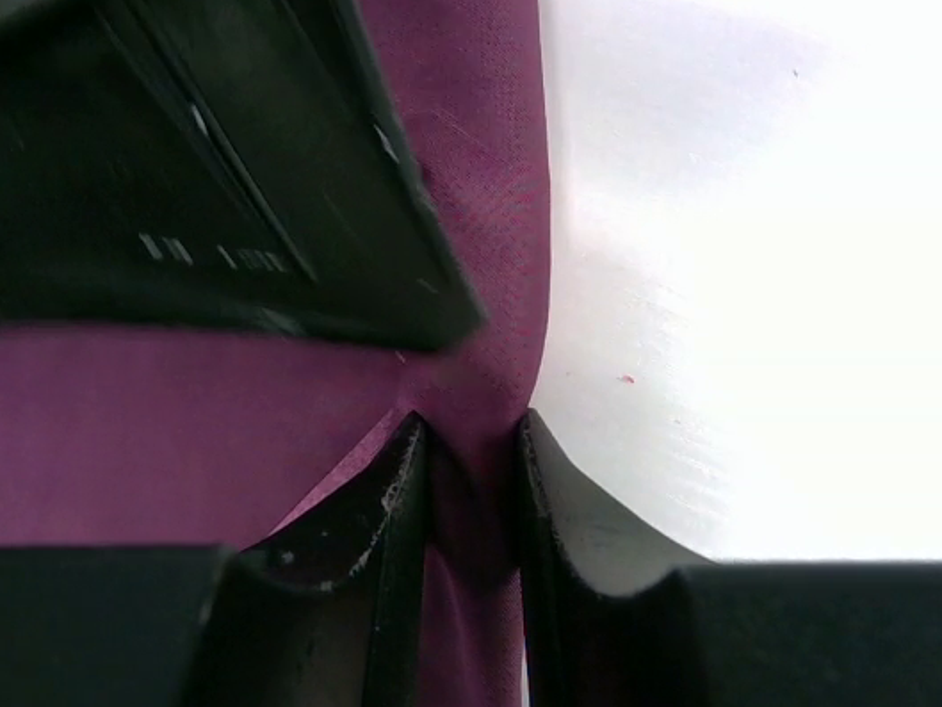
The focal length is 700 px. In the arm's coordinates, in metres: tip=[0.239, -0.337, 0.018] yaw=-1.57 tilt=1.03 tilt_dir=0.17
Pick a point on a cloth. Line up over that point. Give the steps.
Cloth: at (45, 435)
Where the gripper would land: (468, 426)
Offset right in the image ≈ -0.118 m
Offset up in the image ≈ -0.002 m
Image right, in the arm's axes = (cos(yaw), sin(yaw)) = (cos(-1.57), sin(-1.57)) = (0.001, -1.000)
Image up, in the arm's axes = (-sin(yaw), cos(yaw)) = (1.000, 0.001)
Move = offset right × image right + offset up × image up = -0.118 × (0.001, -1.000) + (-0.002) × (1.000, 0.001) = (-0.002, 0.118) m
New position = tip + move = (0.239, -0.337) + (-0.002, 0.118) = (0.237, -0.219) m
Length of the move = √((-0.002)² + 0.118²) = 0.118 m
Lined up to begin with (within 0.02 m)? 0.118 ≥ 0.02, so no
